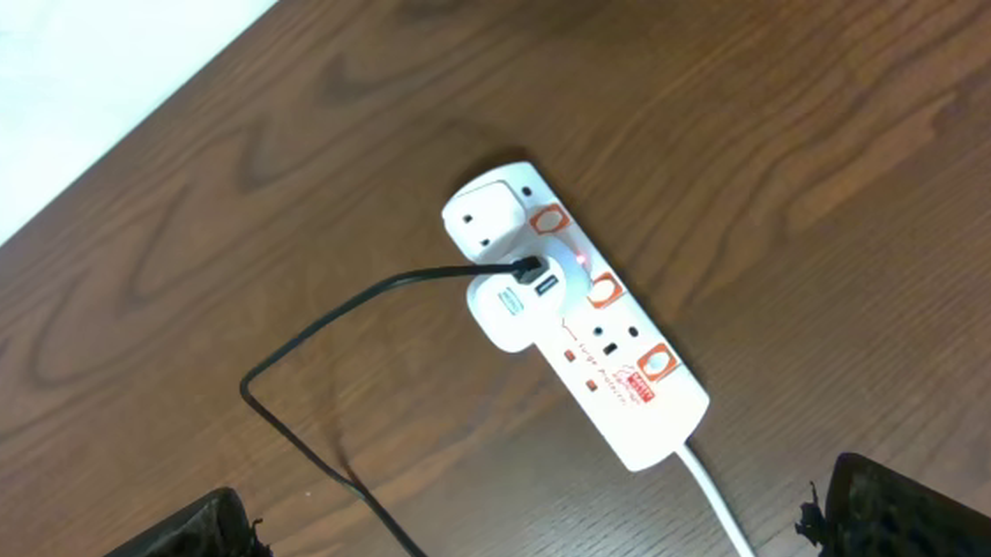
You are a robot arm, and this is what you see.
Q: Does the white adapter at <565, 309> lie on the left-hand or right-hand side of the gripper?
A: right
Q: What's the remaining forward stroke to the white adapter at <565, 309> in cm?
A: 23.0 centimeters
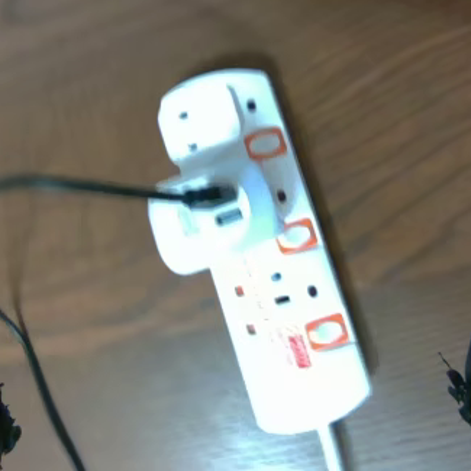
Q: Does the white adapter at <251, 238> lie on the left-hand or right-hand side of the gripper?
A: right
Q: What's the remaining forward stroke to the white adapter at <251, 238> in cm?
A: 14.0 centimeters
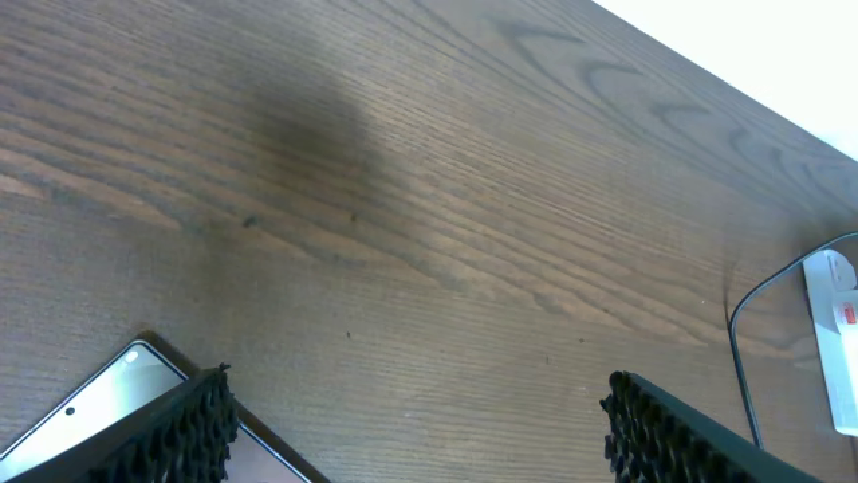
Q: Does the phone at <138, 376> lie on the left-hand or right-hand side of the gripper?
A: left
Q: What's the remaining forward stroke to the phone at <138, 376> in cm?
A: 8.3 centimeters
